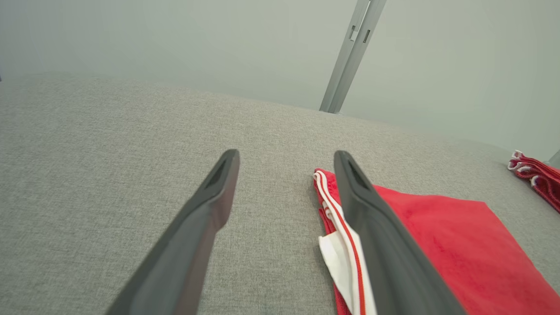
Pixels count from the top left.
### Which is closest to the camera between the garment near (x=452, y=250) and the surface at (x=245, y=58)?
The garment near (x=452, y=250) is closest.

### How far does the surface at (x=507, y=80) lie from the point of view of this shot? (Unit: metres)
Looks like 0.757 metres.

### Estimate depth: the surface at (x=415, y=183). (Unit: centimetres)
Maybe 31.4 centimetres.

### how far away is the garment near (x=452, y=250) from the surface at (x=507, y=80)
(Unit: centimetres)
They're about 88.3 centimetres apart.

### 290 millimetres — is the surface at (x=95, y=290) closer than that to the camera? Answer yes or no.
Yes.

